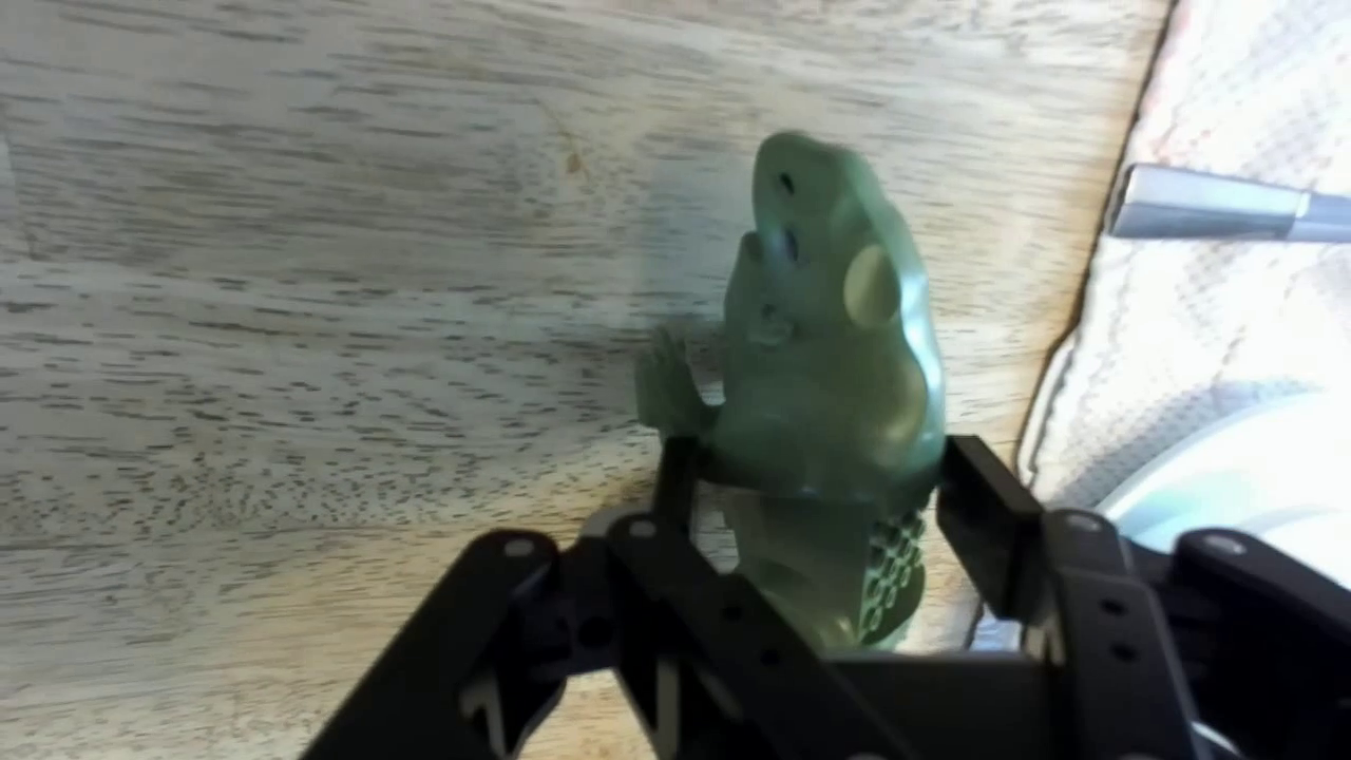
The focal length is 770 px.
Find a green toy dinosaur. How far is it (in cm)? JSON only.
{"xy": [829, 390], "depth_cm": 14.2}
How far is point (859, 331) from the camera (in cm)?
13.7
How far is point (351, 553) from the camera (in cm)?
19.4
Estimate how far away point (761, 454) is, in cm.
15.2
